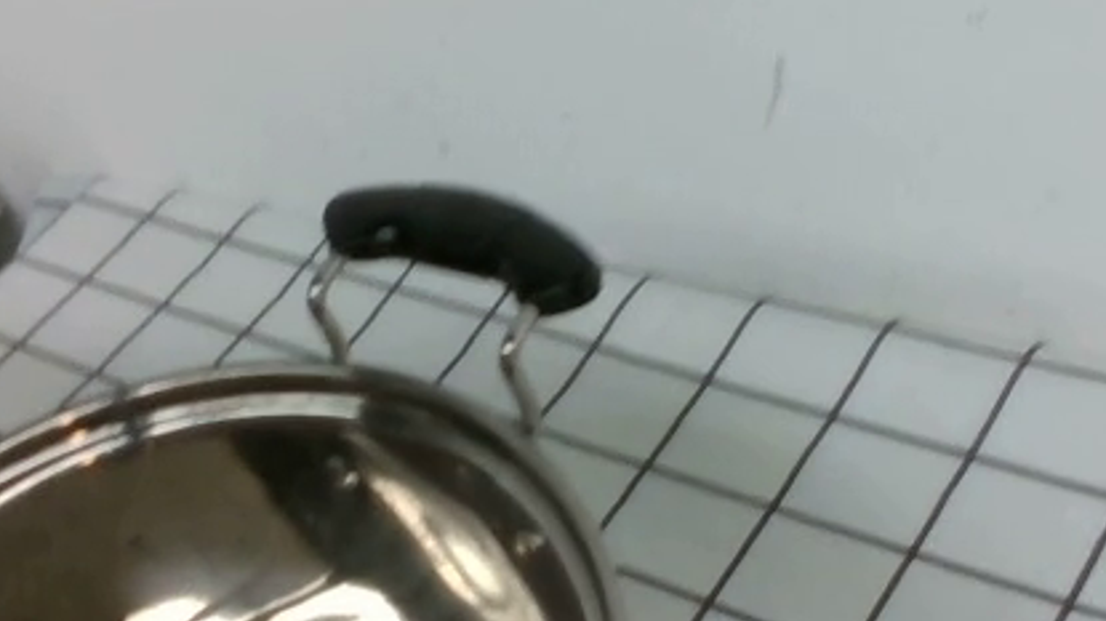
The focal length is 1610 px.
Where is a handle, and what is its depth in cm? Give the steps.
Location: (451, 227)
Edge pixels: (332, 202), (601, 278)
Span in pixels = √((601 - 332)² + (278 - 202)²) = 280 px
Actual span ≈ 6.7 cm
Distance from the camera = focal length × actual span / span in pixels = 1610 × 6.7 / 280 = 38.5 cm
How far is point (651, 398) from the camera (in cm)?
54.9
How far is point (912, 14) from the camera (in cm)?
42.3
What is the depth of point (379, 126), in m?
0.577
